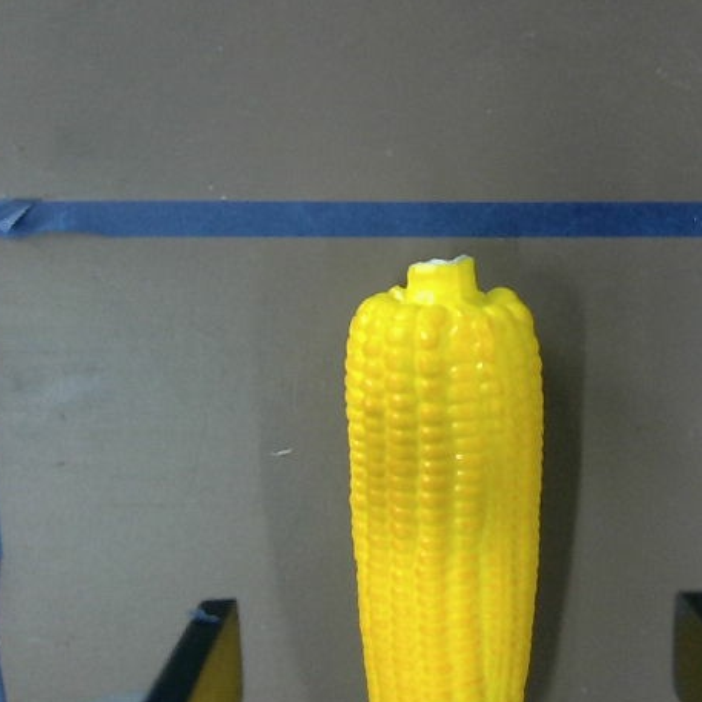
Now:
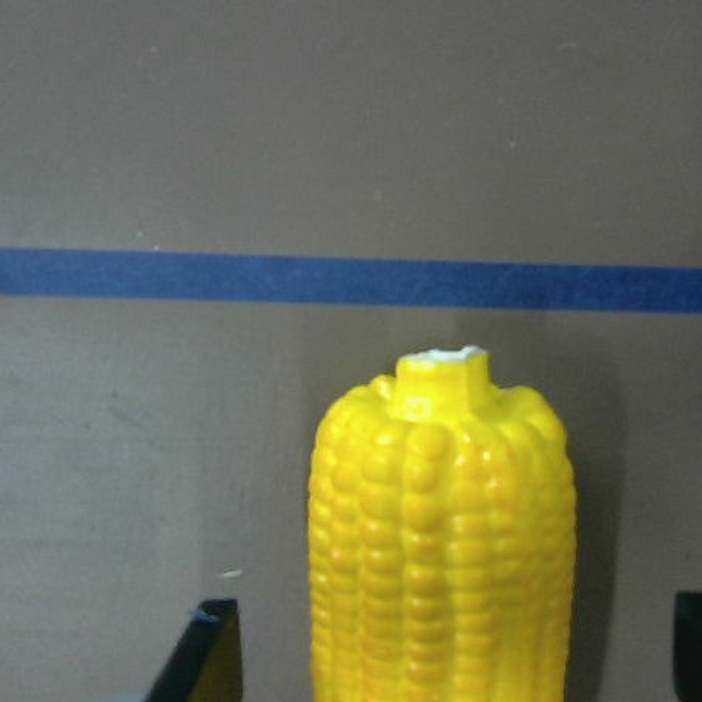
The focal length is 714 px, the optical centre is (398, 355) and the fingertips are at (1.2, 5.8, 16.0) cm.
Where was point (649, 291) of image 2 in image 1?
[597, 220]
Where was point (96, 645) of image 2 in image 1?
[177, 514]
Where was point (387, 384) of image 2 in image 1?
[400, 291]
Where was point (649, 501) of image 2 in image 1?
[604, 385]
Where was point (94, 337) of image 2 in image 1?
[176, 267]
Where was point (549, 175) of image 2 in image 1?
[517, 134]
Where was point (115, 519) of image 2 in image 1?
[194, 411]
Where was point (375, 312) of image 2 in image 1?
[389, 242]
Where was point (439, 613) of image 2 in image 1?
[444, 438]
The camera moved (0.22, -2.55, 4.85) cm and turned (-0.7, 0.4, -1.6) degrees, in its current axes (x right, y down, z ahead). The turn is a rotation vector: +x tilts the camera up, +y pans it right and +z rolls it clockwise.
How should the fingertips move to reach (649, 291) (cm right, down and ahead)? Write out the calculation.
Match in image 1: (597, 220)
Lens distortion: small
With the camera's turn undone = (597, 220) rotated by (0.7, -0.4, 1.6) degrees = (596, 217)
Parallax in y = 217 − 291 = -74 px
Pixels from centre = 217 − 355 = -138 px
Depth = (focal length × move down − pixels from centre × move ahead) / parallax = (714 × (-2.55) − (-138) × 4.85) / (-74) = (-1820.7 − (-669.3)) / (-74) = -1151.4 / (-74) = 15.6 cm
Right of the camera = (x − centre x) × depth / focal length = (649 − 398) × 15.6 / 714 = 5.5 cm
Down from the camera = (y − centre y) × depth / focal length = (291 − 355) × 15.6 / 714 = -1.4 cm
From the fingertips = (right, down, depth) − fingertips = (5.5, -1.4, 15.6) − (1.2, 5.8, 16.0) = (4.3, -7.2, -0.4) cm
If I closed now, would that point be between the fingertips? no
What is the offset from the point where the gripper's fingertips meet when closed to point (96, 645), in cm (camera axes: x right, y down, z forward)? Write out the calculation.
Match in image 1: (177, 514)
Lens distortion: small
With the camera's turn undone = (177, 514) rotated by (0.7, -0.4, 1.6) degrees = (168, 499)
Parallax in y = 499 − 645 = -146 px
Pixels from centre = 499 − 355 = 144 px
Depth = (focal length × move down − pixels from centre × move ahead) / parallax = (714 × (-2.55) − 144 × 4.85) / (-146) = (-1820.7 − 698.4) / (-146) = -2519.1 / (-146) = 17.3 cm
Right of the camera = (x − centre x) × depth / focal length = (96 − 398) × 17.3 / 714 = -7.3 cm
Down from the camera = (y − centre y) × depth / focal length = (645 − 355) × 17.3 / 714 = 7.0 cm
From the fingertips = (right, down, depth) − fingertips = (-7.3, 7.0, 17.3) − (1.2, 5.8, 16.0) = (-8.5, 1.2, 1.3) cm
If I closed now, would that point be between the fingertips? no
